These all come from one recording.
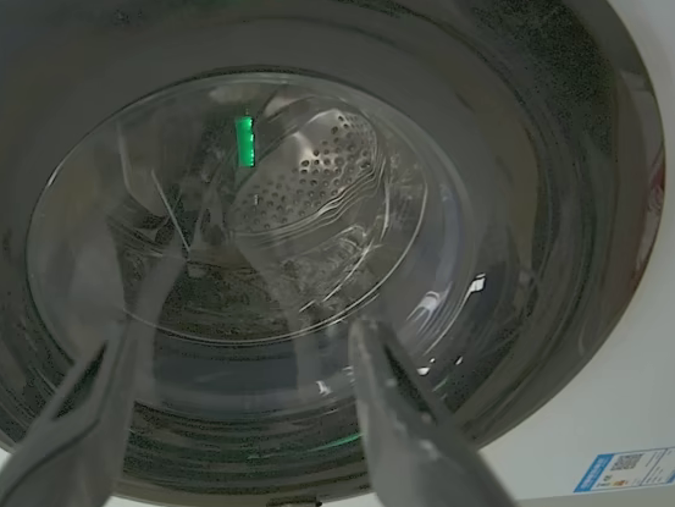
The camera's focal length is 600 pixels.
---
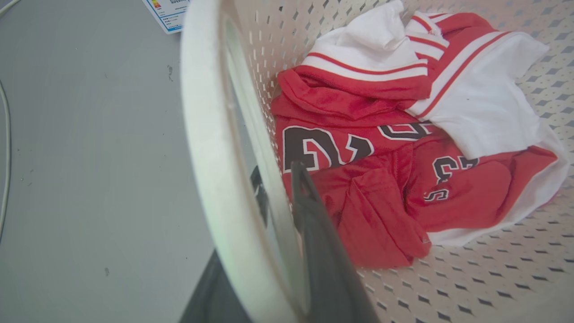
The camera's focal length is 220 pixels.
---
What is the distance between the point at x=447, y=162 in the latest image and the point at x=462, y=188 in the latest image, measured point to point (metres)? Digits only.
0.029
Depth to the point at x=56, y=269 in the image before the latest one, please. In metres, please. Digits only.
0.392
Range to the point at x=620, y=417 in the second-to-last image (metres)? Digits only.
0.594
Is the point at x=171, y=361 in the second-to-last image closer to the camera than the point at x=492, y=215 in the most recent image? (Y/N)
N
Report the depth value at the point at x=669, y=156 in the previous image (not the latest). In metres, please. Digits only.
0.430
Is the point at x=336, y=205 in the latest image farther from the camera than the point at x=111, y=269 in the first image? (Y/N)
N
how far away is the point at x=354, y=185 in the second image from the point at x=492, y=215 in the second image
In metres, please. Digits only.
0.136
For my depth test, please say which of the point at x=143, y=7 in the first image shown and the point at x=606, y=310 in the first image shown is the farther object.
point at x=606, y=310 in the first image shown
